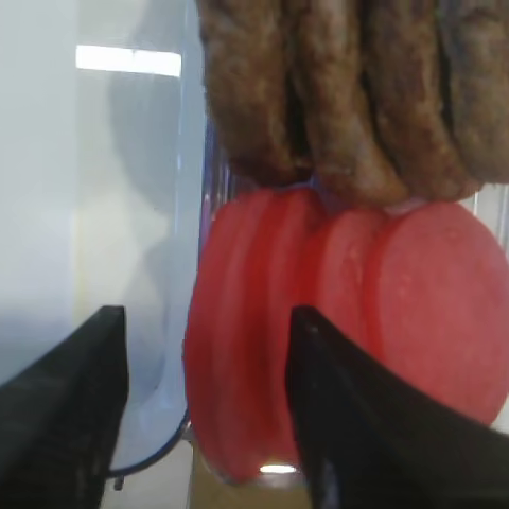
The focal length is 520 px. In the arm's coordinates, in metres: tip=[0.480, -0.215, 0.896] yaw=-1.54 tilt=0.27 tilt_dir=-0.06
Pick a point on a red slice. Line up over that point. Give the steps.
Red slice: at (442, 318)
Spot straight below the gripper: (208, 336)
Error right in the picture ≈ 0.078 m
Error up in the picture ≈ -0.006 m, ignoring height (the point only appears above the landing spot because of the viewpoint)
Picture right, in the arm's axes = (cos(yaw), sin(yaw)) = (cos(-1.54), sin(-1.54)) = (0.031, -1.000)
Picture up, in the arm's axes = (-sin(yaw), cos(yaw)) = (1.000, 0.031)
Move = error right × picture right + error up × picture up = 0.078 × (0.031, -1.000) + (-0.006) × (1.000, 0.031) = (-0.004, -0.078) m
Goal = tip + move = (0.480, -0.215) + (-0.004, -0.078) = (0.476, -0.293) m
Distance to move = √((-0.004)² + (-0.078)²) = 0.078 m
Lined up before the move (within 0.02 m)? 0.078 ≥ 0.02, so no
